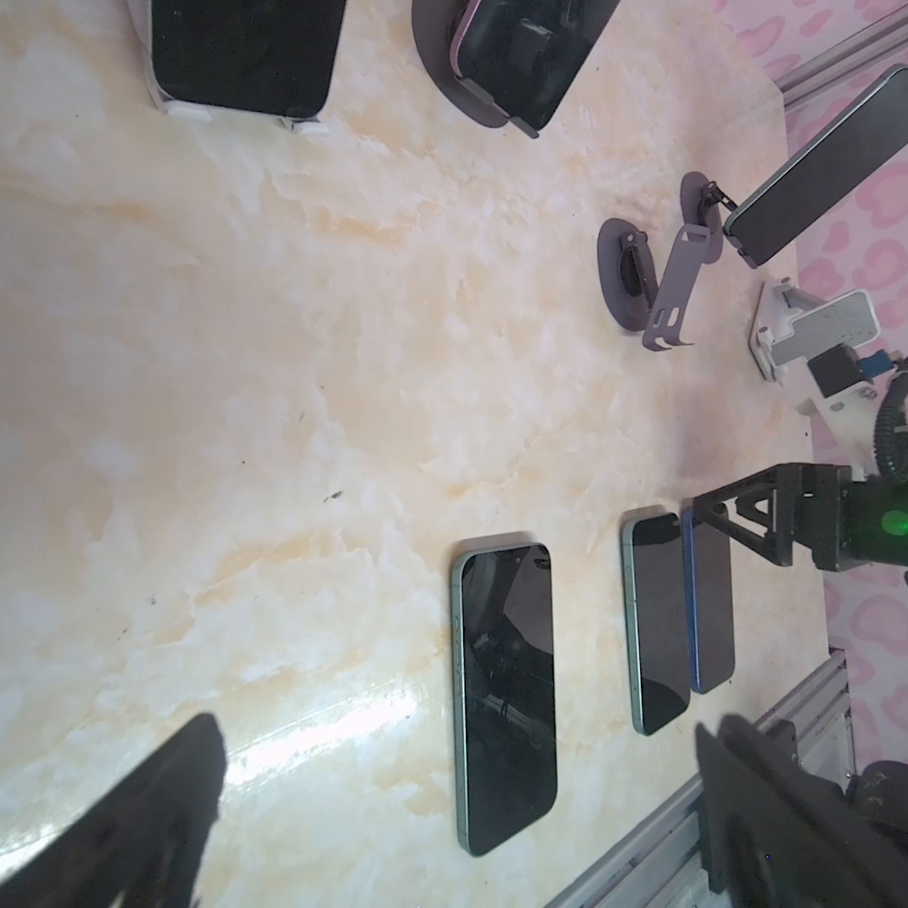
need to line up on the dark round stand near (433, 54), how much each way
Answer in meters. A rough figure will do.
left: 0.01; up: 0.15

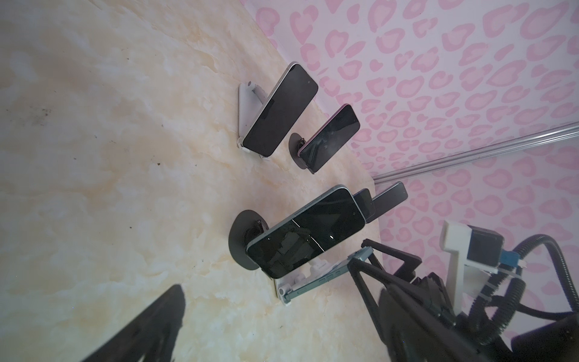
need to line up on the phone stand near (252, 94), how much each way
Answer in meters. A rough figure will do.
left: 0.05; up: 0.05

